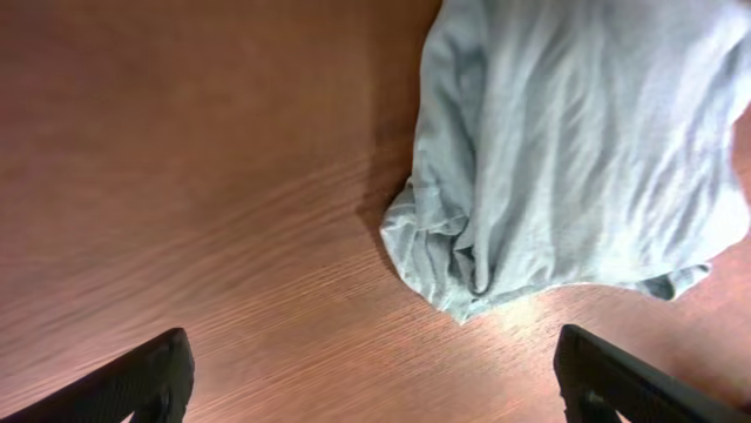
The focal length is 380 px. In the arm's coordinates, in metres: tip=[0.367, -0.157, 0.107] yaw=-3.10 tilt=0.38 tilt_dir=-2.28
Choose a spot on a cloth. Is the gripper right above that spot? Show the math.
Cloth: at (572, 188)
Spot straight below the gripper: (320, 237)
Gap right in the picture ≈ 0.130 m
Gap up in the picture ≈ 0.027 m
Picture right, in the arm's axes = (cos(yaw), sin(yaw)) = (cos(-3.10), sin(-3.10)) = (-0.999, -0.042)
Picture up, in the arm's axes = (-sin(yaw), cos(yaw)) = (0.042, -0.999)
Move = gap right · picture right + gap up · picture up = 0.130 · (-0.999, -0.042) + 0.027 · (0.042, -0.999) = (-0.129, -0.032) m
New position = tip + move = (0.367, -0.157) + (-0.129, -0.032) = (0.238, -0.189) m
Length of the move = √((-0.129)² + (-0.032)²) = 0.133 m
Lined up (within 0.02 m)? 0.133 ≥ 0.02, so no
